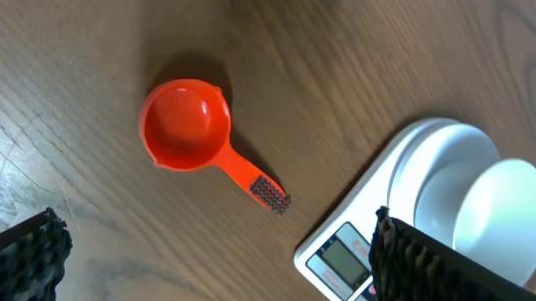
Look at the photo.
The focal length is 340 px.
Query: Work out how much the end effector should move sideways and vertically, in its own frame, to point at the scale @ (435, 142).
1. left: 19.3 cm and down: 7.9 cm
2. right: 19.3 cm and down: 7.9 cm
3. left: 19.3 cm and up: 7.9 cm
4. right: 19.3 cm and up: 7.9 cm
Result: 2
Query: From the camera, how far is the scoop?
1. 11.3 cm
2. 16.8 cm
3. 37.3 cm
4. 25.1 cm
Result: 4
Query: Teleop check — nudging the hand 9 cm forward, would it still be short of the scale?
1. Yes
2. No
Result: 1
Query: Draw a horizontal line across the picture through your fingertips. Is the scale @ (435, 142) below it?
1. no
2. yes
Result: 1
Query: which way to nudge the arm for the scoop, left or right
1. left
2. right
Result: 1
